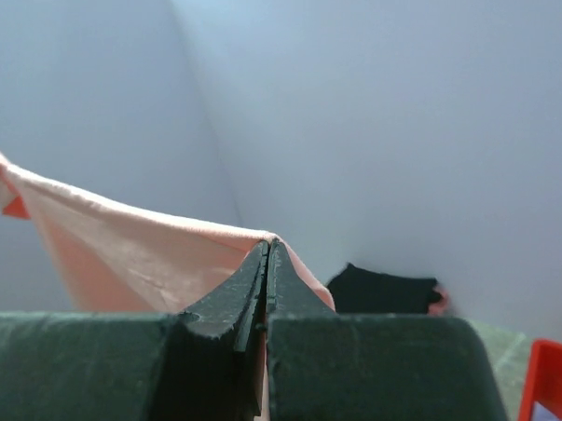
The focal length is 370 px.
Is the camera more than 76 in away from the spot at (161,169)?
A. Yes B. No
B.
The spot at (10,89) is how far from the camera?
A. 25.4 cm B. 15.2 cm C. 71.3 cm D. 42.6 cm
C.
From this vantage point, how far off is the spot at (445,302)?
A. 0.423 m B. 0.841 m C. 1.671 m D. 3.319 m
B.
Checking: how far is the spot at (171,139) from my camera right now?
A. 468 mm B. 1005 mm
B.
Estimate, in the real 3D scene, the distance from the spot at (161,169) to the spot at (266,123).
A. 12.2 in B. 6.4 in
A.
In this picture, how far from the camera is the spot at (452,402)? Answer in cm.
2.9 cm.
